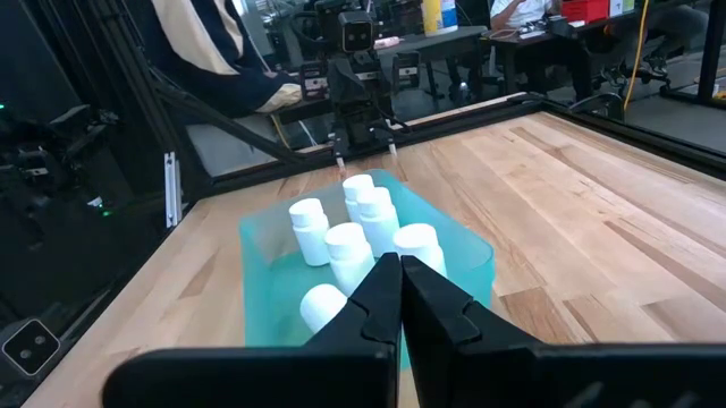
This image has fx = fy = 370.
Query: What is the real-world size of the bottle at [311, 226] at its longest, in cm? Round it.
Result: 8 centimeters, roughly.
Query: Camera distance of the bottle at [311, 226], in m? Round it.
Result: Somewhere near 0.40 meters.
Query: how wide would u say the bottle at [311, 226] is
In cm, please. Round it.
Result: I'd put it at 4 centimeters.
